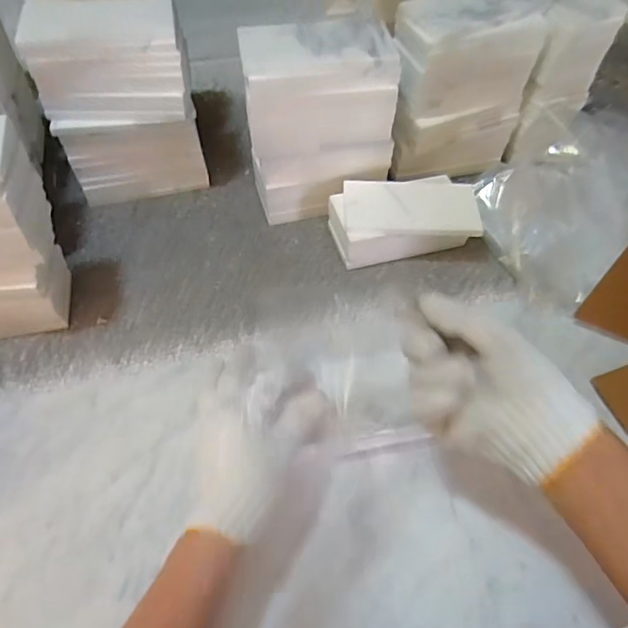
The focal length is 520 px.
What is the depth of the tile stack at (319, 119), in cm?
59.7
